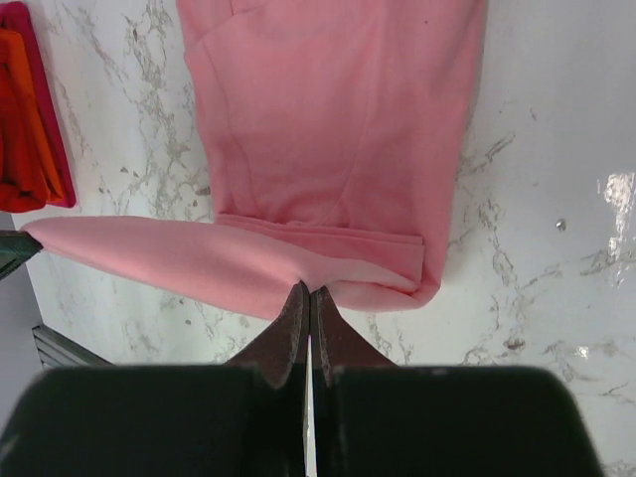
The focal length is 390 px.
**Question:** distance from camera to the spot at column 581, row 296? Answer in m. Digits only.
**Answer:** 0.221

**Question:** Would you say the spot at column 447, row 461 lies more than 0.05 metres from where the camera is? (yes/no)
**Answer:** no

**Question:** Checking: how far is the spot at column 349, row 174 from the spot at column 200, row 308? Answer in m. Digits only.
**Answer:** 0.247

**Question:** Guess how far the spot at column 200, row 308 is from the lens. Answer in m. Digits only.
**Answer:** 0.424

